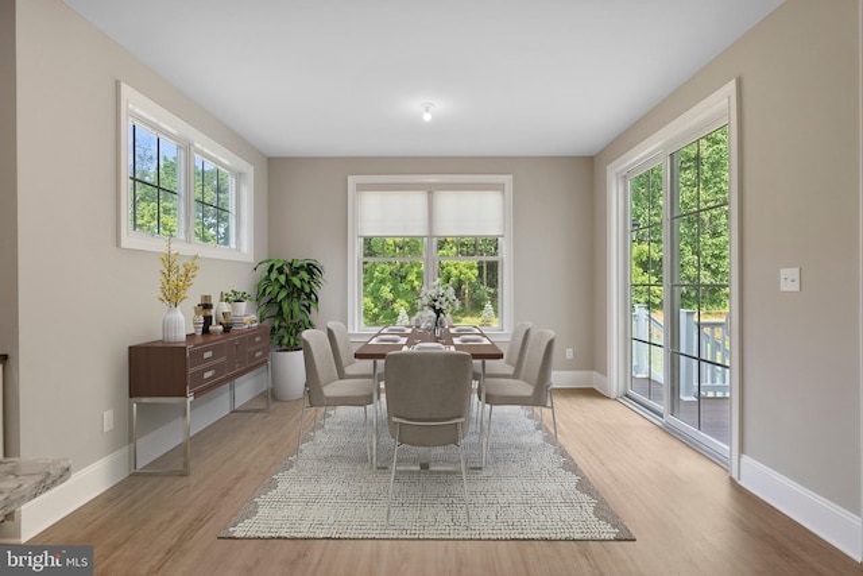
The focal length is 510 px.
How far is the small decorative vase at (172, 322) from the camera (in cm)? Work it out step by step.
Edges: (173, 306), (174, 343)
True span ≈ 24.7 cm
Apparent span = √((174 − 173)² + (343 − 306)²) = 37 px
Distance = focal length × true span ÷ apparent span = 510 × 24.7 ÷ 37 = 340.5 cm
